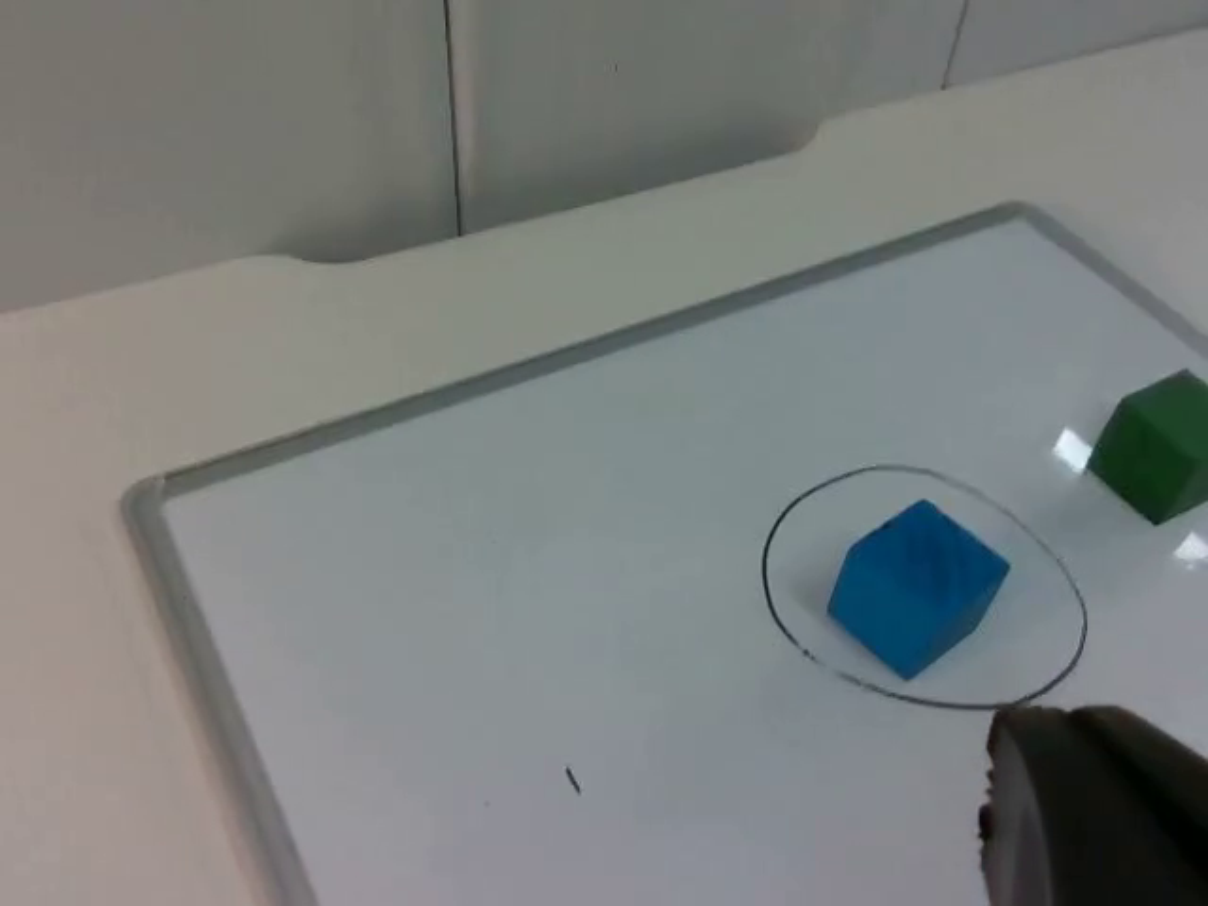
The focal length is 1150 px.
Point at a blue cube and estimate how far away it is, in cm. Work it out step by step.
Pixel: (916, 586)
Edge pixels: (865, 644), (962, 528)
Size in pixels = √((962 - 865)² + (644 - 528)²) = 151 px
Real size ≈ 6.6 cm
Distance from the camera = focal length · real size / size in pixels = 1150 · 6.6 / 151 = 50.3 cm
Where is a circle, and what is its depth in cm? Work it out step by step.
Pixel: (1029, 637)
Edge pixels: (772, 526), (1081, 655)
Size in pixels = √((1081 - 772)² + (655 - 526)²) = 335 px
Real size ≈ 14.7 cm
Distance from the camera = focal length · real size / size in pixels = 1150 · 14.7 / 335 = 50.5 cm
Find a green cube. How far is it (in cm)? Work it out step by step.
Pixel: (1152, 452)
Edge pixels: (1148, 387), (1148, 520)
Size in pixels = 520 - 387 = 133 px
Real size ≈ 6.5 cm
Distance from the camera = focal length · real size / size in pixels = 1150 · 6.5 / 133 = 56.2 cm
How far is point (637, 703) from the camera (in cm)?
48.9
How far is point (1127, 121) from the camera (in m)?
0.866
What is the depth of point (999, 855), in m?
0.117
